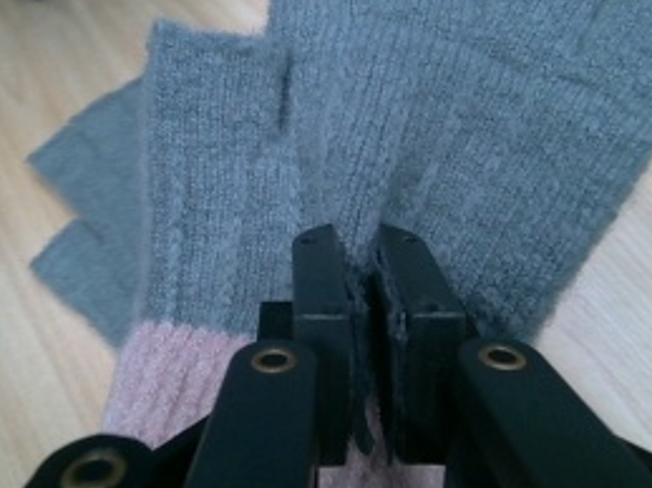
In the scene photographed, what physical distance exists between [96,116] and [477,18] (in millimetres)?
174

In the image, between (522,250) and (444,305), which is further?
(522,250)

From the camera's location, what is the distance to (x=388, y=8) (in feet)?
0.42

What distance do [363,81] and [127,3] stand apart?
184mm

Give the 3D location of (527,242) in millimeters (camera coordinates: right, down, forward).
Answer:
(44, 0, 121)

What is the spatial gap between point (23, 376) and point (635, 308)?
0.24 meters

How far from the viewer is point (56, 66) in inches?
9.78

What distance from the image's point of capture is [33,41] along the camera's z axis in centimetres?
25.2

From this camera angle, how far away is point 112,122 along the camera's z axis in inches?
9.21

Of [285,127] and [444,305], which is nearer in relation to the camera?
[444,305]

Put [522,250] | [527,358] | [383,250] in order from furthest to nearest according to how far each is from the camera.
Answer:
1. [522,250]
2. [383,250]
3. [527,358]

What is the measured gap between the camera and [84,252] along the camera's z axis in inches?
8.80

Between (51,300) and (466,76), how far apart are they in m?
0.19

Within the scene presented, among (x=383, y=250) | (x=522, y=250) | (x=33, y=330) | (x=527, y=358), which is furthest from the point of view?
(x=33, y=330)

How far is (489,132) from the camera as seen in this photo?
125mm

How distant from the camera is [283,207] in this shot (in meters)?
0.13

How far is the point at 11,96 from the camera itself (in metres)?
0.25

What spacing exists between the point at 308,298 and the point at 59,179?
0.624ft

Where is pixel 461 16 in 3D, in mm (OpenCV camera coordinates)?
(31, -53, 126)

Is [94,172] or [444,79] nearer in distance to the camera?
[444,79]

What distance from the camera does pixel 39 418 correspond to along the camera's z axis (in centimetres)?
21.2

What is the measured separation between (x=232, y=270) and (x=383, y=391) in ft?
0.19

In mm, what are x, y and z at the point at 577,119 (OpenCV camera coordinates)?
(54, -27, 119)
